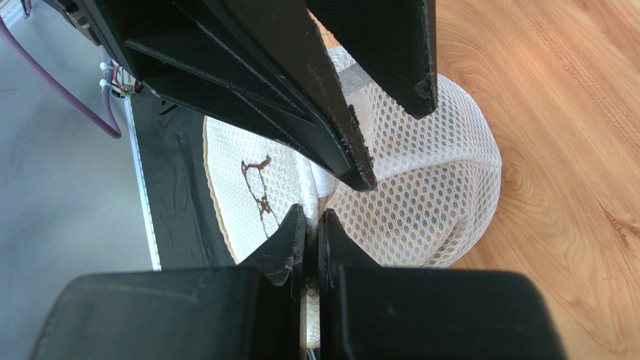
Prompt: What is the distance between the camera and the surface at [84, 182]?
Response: 391 millimeters

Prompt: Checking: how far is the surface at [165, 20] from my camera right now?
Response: 78 millimeters

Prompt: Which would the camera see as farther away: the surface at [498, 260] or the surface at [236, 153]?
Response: the surface at [498, 260]

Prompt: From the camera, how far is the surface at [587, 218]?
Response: 197 millimeters

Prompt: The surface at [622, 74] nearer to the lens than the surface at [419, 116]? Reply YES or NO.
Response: NO

